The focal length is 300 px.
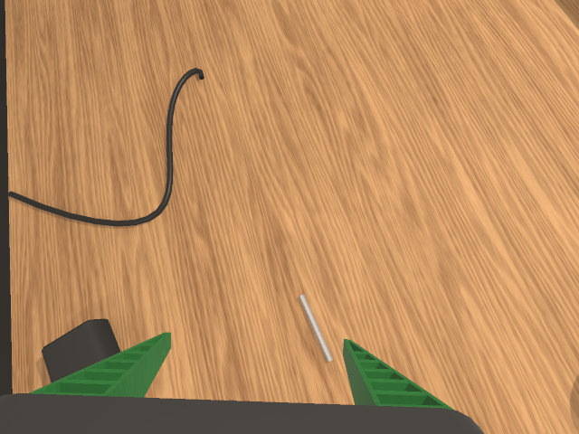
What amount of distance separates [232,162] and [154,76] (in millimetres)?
129

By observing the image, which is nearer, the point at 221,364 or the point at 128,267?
the point at 221,364

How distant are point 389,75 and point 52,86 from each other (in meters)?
0.334

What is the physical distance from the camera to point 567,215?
0.225 meters

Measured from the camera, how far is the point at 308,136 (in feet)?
0.858

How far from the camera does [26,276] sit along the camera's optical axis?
0.244 meters

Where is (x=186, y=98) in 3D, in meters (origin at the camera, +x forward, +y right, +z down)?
(0.284, -0.099, -0.114)

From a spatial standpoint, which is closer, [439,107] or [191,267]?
[191,267]

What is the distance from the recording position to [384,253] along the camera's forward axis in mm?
227

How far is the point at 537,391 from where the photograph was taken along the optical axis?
0.195 m

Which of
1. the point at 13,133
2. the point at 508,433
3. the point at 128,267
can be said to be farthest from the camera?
the point at 13,133

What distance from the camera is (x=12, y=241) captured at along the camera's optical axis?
254 mm

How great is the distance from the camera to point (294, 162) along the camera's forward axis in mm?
255

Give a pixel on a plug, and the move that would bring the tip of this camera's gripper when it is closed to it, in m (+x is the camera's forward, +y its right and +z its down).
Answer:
[80,348], offset (0.069, -0.129, 0.033)

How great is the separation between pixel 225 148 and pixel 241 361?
175mm

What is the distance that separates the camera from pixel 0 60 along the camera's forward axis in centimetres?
68.0

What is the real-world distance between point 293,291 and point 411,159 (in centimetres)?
14.6

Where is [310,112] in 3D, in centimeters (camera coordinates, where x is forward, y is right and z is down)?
(26.8, 1.9, -9.5)
